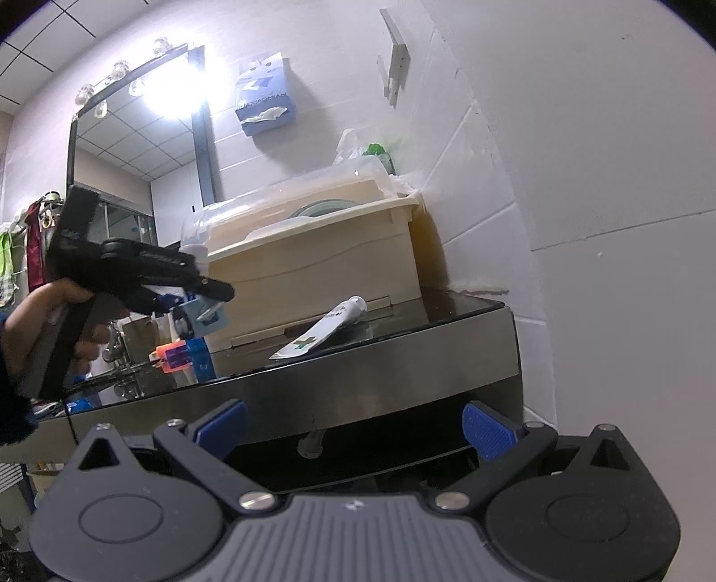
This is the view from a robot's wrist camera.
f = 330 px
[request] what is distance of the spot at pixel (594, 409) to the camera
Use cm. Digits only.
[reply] 20.4
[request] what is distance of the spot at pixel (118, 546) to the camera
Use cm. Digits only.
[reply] 3.6
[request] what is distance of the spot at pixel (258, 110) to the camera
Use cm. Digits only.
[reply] 71.7
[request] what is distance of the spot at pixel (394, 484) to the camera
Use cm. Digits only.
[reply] 46.1
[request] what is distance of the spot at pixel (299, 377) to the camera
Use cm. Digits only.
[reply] 32.9
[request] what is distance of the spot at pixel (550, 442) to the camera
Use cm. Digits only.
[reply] 7.5
